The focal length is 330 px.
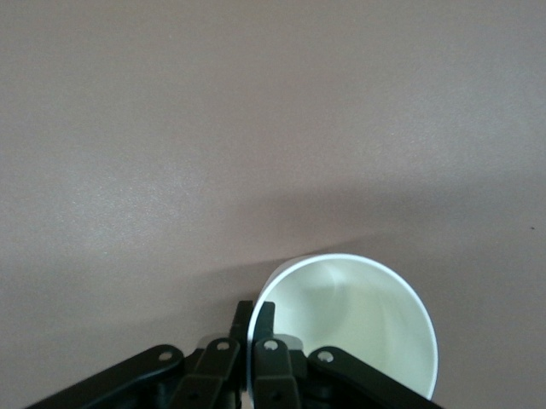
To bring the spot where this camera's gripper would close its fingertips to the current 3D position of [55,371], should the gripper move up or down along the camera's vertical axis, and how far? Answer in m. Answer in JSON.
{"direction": "down", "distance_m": 0.038}

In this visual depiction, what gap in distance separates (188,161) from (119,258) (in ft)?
0.241

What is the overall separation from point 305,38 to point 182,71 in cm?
8.0

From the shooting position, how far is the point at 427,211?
21.0 centimetres

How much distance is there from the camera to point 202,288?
0.204m

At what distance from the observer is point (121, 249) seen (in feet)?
0.661

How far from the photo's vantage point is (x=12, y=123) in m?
0.198

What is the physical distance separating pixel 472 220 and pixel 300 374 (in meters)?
0.164

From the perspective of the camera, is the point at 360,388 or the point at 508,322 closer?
the point at 360,388

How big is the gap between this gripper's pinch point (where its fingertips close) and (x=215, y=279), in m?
0.051

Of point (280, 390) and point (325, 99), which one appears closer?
point (280, 390)

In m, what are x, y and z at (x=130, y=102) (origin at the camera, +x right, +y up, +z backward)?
(-0.089, 0.065, -0.201)

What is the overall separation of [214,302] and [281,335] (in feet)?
0.156

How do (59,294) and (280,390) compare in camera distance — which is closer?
(280,390)

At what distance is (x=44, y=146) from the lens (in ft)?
0.653

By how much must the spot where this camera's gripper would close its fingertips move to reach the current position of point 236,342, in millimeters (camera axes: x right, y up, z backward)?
(-4, 13, 43)

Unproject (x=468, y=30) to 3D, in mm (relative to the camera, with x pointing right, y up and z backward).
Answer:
(124, 115, -211)

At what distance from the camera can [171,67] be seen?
7.96 inches

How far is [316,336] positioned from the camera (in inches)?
7.94

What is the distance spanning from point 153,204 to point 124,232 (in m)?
0.025

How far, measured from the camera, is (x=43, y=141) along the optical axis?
0.199m

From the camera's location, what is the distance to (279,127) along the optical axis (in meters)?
0.206

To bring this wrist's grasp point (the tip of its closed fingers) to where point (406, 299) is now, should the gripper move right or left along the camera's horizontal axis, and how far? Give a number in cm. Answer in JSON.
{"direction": "right", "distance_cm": 6.8}

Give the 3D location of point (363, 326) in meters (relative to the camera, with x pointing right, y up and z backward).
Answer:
(0.048, -0.065, -0.181)

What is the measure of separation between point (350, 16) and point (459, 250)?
16.5 centimetres
